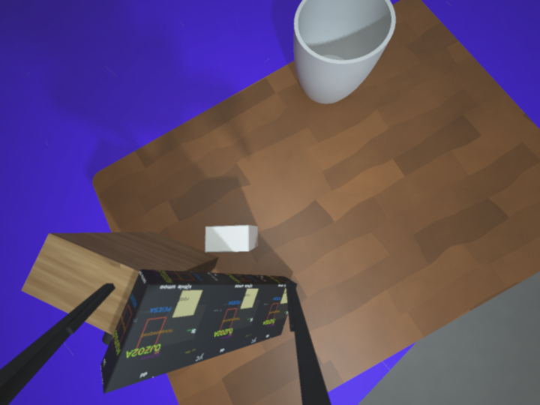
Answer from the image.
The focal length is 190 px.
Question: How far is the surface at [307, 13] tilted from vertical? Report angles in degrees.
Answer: 1

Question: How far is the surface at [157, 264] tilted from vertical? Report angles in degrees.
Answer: 0

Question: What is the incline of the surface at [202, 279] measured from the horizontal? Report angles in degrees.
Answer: 90

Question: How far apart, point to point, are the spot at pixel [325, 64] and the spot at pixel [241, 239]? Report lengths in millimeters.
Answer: 177

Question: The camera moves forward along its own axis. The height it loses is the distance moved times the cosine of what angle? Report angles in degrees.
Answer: 10

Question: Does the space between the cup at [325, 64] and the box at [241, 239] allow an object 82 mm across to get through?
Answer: Yes

